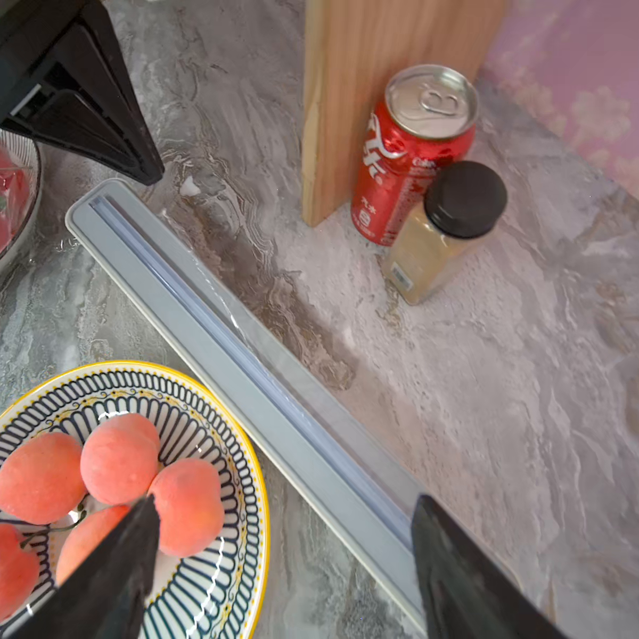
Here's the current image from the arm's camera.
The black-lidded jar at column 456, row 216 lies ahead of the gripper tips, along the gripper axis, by 138 mm.
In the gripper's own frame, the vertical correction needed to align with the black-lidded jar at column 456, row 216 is 44 mm up.
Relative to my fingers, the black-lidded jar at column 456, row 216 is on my right.
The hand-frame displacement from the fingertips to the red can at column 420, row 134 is 78 mm right, 82 mm up and 165 mm forward.
